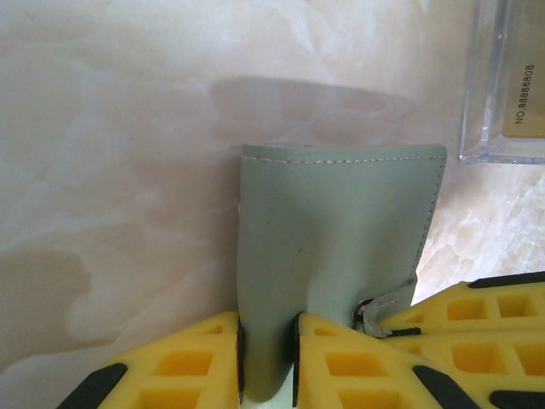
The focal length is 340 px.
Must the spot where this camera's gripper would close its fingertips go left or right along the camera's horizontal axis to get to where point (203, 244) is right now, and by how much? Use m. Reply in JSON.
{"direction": "left", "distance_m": 0.017}

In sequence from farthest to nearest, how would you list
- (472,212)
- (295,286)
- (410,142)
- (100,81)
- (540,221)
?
(540,221) > (472,212) > (410,142) > (295,286) > (100,81)

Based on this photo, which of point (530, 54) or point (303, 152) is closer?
point (303, 152)

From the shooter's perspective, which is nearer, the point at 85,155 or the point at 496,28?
the point at 85,155

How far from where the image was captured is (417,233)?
0.11 m

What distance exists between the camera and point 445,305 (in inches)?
3.94

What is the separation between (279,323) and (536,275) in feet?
0.26

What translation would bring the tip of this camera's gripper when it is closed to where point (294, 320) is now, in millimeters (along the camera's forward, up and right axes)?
(-6, 5, 6)

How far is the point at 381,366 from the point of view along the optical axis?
0.211 feet

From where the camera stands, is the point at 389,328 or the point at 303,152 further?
the point at 389,328

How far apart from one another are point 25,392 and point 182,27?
0.269 ft

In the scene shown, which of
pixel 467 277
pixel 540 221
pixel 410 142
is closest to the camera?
pixel 410 142

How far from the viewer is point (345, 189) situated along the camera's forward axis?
0.274ft

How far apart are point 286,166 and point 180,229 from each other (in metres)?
0.03

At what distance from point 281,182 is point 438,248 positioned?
0.13 m

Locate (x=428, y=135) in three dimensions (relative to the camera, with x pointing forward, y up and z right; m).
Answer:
(0.133, 0.029, 0.065)

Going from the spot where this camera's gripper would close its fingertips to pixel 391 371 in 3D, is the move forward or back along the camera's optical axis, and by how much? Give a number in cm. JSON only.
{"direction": "back", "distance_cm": 3.2}

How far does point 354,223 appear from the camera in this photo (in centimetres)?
9.0

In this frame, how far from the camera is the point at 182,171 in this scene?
76 millimetres

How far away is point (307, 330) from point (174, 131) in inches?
2.14

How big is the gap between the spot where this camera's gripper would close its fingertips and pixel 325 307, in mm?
17

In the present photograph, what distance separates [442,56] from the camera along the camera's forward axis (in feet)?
0.40

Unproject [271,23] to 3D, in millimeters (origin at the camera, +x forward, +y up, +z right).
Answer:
(79, 43, 1)

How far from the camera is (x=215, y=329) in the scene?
0.08 m

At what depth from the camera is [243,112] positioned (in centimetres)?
8.1

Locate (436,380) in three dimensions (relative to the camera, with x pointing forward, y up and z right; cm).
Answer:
(5.8, -3.0, 3.0)

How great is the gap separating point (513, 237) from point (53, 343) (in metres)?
0.28
